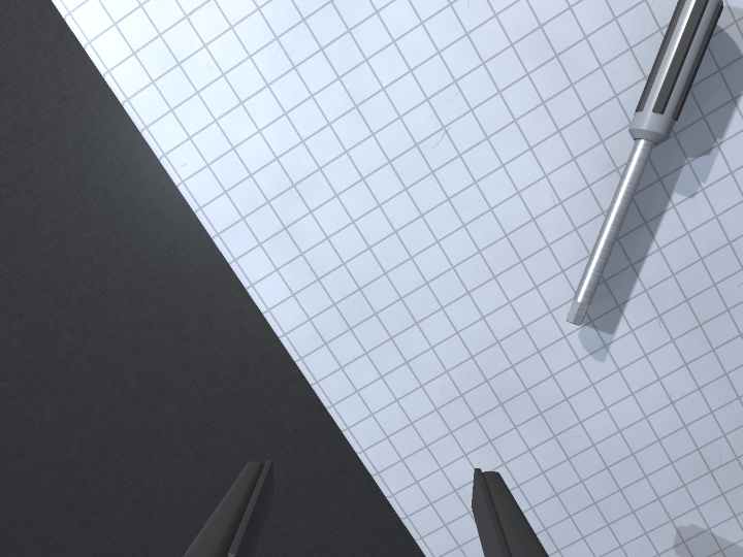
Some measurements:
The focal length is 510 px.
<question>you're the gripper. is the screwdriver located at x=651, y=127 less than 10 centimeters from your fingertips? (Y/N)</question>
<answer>N</answer>
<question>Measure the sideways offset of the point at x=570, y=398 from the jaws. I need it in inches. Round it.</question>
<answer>It comes to 4 inches right.</answer>
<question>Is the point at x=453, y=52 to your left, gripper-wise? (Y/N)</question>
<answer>N</answer>
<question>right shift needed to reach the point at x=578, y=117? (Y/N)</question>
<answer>Y</answer>
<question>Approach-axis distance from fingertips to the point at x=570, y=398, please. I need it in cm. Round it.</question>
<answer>The point at x=570, y=398 is 10 centimeters ahead.</answer>
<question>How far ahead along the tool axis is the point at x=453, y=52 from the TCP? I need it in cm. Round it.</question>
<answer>10 centimeters forward.</answer>
